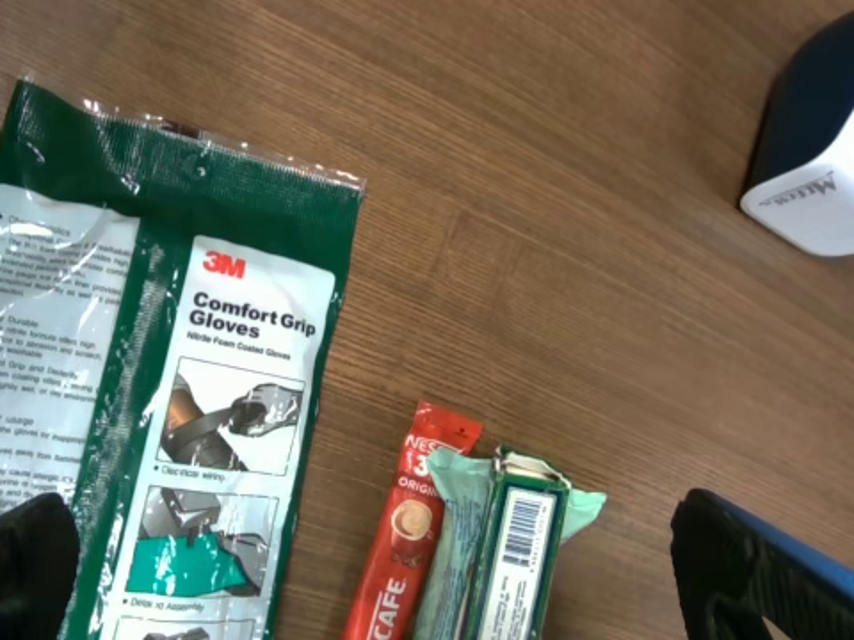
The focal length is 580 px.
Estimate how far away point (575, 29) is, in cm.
30.2
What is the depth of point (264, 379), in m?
0.225
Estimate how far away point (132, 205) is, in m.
0.216
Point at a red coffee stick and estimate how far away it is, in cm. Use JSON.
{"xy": [442, 429], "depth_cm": 25.5}
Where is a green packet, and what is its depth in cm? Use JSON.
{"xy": [150, 285], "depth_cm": 21.2}
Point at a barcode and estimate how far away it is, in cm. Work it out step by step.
Position in the image: (525, 509)
Endpoints: (514, 564), (528, 500)
Size in the image = sqrt((528 - 514)**2 + (564 - 500)**2) = 66 px
True size ~ 2.3 cm
Distance from the camera = focal length * true size / size in the image = 580 * 2.3 / 66 = 20.2 cm
